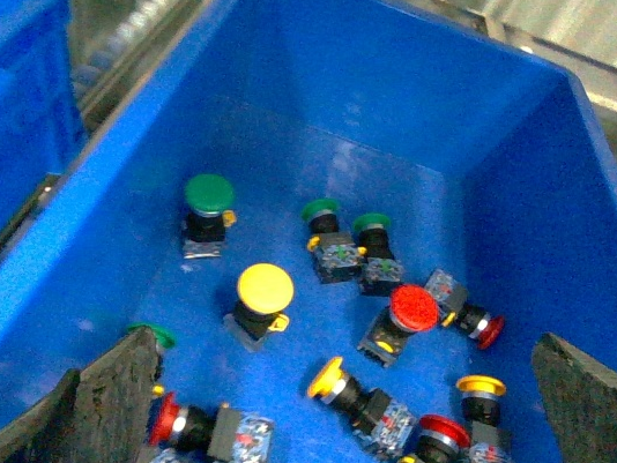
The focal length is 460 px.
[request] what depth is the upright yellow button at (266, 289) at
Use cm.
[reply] About 32 cm
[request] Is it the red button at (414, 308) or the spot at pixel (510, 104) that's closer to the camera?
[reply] The red button at (414, 308)
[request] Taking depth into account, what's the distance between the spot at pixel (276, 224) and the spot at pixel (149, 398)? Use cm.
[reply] About 37 cm
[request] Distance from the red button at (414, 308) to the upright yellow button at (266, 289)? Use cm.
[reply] About 12 cm
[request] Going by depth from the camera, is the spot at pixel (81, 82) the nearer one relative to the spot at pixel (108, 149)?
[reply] No
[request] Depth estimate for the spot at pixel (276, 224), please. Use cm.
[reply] About 46 cm
